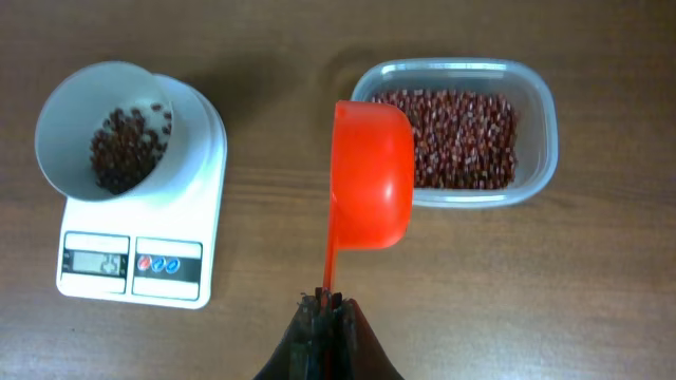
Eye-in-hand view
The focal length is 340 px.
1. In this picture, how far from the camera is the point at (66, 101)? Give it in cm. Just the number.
29.4
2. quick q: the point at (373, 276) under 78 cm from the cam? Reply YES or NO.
YES
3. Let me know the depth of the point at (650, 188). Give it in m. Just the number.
0.320
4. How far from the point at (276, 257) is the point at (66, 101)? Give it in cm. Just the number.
23.0
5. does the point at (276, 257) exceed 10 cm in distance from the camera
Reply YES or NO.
YES
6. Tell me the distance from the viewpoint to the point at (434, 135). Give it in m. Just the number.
0.295
